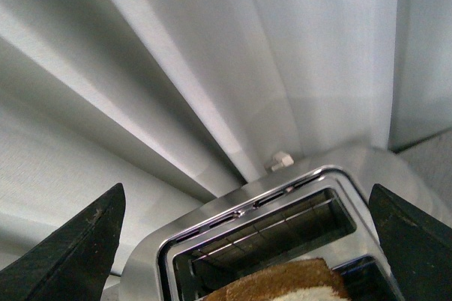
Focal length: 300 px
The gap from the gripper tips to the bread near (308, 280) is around 101 mm.
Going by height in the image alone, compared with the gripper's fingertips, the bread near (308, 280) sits lower.
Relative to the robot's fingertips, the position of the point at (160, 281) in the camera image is lower.
